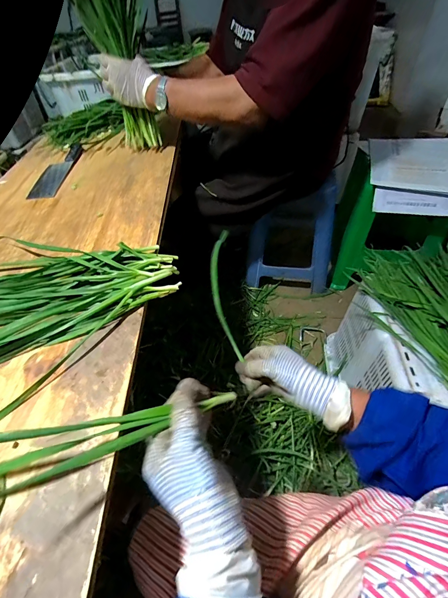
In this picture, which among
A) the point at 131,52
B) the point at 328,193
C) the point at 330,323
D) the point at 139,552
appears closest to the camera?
the point at 139,552

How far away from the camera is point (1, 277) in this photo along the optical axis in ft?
1.553

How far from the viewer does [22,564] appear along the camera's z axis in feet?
0.784

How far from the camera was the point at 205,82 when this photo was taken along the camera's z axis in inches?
24.09

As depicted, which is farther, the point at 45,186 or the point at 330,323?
the point at 330,323

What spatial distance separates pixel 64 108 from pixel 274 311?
3.902 ft

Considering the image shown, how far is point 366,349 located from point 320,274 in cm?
48.9

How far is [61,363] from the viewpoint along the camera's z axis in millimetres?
367

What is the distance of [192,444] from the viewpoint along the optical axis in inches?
10.34

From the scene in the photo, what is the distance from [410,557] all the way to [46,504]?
29.9 centimetres

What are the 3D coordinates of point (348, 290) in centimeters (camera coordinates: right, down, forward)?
(49.2, -3.5, 115.1)

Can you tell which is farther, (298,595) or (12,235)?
(12,235)

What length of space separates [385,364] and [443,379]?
100 mm

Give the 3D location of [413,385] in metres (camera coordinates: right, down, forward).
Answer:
(0.365, 0.167, 0.560)

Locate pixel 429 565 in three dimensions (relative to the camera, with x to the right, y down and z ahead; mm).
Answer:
(136, 176, 192)

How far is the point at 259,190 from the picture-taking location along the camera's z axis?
0.844 metres

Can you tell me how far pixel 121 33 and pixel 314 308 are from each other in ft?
3.276

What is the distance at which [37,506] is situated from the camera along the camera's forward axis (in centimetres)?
26.6

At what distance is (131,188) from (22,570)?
2.142 feet

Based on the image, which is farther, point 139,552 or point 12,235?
point 12,235

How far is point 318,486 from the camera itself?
2.458ft

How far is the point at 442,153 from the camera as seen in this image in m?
0.948

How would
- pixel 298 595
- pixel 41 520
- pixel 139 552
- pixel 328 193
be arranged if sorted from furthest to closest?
pixel 328 193 → pixel 139 552 → pixel 298 595 → pixel 41 520
